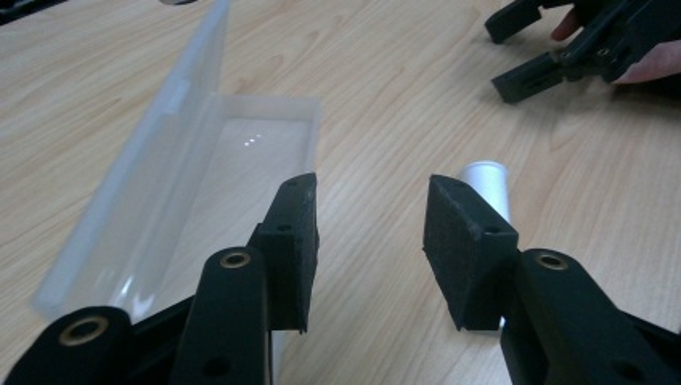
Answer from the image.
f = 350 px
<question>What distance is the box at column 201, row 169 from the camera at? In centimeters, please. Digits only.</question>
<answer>21.5</answer>
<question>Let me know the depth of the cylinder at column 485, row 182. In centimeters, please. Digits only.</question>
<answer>18.5</answer>
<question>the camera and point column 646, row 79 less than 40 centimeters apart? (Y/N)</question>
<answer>Y</answer>
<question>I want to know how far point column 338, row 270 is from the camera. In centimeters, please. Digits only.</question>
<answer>18.1</answer>
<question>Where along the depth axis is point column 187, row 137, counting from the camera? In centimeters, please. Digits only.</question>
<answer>19.8</answer>
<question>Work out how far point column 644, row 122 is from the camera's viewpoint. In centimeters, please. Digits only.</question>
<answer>24.5</answer>
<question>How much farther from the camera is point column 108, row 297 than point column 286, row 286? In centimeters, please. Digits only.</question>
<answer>4.7</answer>
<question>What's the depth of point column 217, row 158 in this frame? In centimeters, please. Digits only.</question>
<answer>22.6</answer>
